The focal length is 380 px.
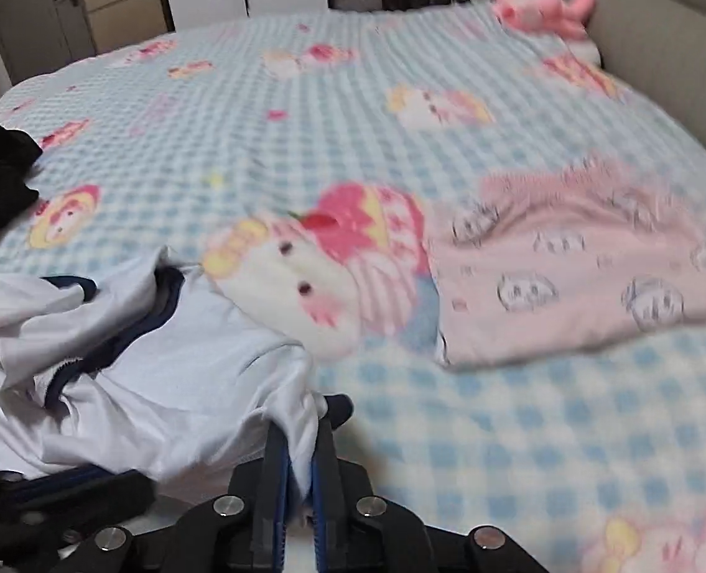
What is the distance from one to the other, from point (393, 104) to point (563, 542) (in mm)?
506

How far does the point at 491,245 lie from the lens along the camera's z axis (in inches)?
11.16

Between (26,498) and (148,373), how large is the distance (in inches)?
3.42

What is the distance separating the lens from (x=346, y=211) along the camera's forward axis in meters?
0.336

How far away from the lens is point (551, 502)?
15.3cm

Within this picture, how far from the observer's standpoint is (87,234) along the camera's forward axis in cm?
31.8

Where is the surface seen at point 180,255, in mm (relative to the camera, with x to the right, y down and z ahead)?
(-144, -29, 298)

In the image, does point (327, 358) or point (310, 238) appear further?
point (310, 238)

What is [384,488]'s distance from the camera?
174mm

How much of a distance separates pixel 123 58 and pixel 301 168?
967 mm

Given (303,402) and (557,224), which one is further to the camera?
(557,224)

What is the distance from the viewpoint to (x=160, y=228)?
1.056ft

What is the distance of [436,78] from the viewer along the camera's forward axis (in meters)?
0.514

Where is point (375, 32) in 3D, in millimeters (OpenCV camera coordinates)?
(77, -611, 767)

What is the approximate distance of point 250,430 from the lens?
0.122 meters

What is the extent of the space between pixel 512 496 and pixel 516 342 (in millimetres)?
90

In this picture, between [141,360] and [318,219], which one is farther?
[318,219]
